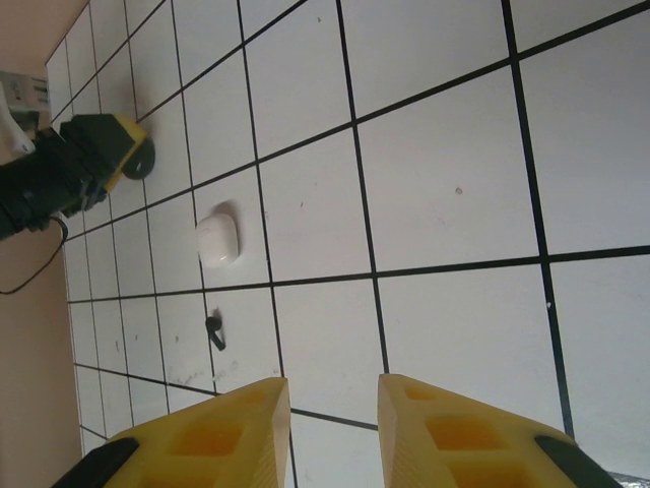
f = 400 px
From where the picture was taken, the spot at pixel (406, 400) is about 8 cm away.
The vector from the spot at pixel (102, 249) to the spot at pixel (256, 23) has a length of 39 cm.
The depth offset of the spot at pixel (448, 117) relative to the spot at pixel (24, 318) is -44 cm.
